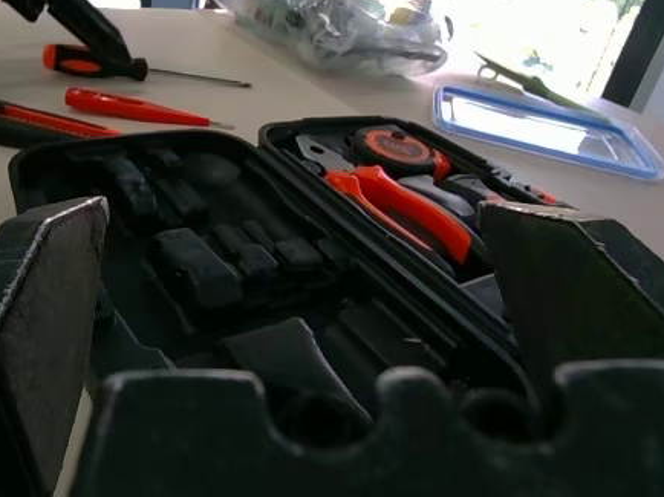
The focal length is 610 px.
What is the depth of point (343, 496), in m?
0.04
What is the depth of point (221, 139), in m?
0.37
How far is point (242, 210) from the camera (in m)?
0.32
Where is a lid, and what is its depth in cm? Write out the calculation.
Location: (511, 120)
Edge pixels: (435, 101), (661, 157)
Span in the image = √((661 - 435)² + (157 - 101)²) = 233 px
Actual span ≈ 20.1 cm
Distance = focal length · actual span / span in the image = 610 · 20.1 / 233 = 52.6 cm
